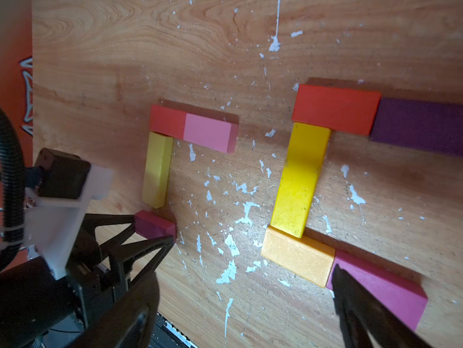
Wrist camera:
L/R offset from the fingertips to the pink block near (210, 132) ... 1.5 inches to the left
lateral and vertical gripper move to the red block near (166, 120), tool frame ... 3.8 inches to the left; 1.3 inches up
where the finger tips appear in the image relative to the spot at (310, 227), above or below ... below
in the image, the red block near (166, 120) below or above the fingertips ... above
